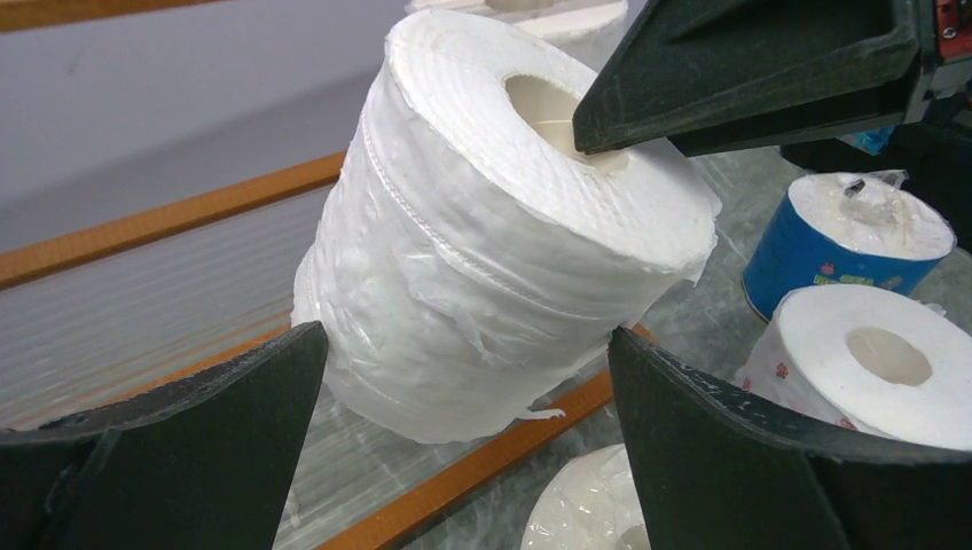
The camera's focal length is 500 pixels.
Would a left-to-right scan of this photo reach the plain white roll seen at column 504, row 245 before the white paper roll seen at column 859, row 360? yes
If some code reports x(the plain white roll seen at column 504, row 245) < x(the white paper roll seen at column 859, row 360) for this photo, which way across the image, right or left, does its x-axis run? right
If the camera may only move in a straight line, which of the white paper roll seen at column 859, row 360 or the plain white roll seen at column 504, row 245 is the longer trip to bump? the white paper roll
